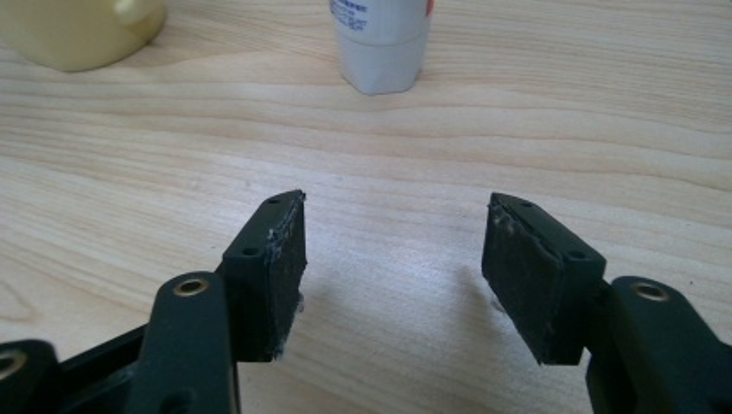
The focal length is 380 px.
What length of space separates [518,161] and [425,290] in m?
0.062

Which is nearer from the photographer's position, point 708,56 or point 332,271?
point 332,271

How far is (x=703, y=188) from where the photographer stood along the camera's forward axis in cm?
13.0

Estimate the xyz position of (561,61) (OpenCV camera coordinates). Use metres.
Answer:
(0.087, -0.065, 0.165)

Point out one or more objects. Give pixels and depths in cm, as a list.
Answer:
- tube [384,43]: 13.4 cm
- mug [78,30]: 15.5 cm

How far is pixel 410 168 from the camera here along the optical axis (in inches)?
5.44

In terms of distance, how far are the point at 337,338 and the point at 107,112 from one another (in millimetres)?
137

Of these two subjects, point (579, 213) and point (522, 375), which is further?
point (579, 213)

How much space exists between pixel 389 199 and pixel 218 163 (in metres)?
0.067

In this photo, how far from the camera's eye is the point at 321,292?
0.115 meters

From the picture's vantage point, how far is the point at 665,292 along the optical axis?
63mm

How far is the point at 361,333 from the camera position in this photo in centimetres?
10.9

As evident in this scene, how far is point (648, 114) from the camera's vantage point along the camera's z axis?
148 mm

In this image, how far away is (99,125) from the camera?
15.5 cm

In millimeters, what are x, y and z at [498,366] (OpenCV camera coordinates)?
(37, 44, 103)

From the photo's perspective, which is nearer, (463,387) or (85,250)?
(463,387)

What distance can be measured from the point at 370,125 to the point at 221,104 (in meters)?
0.064

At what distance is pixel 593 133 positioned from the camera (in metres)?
0.144
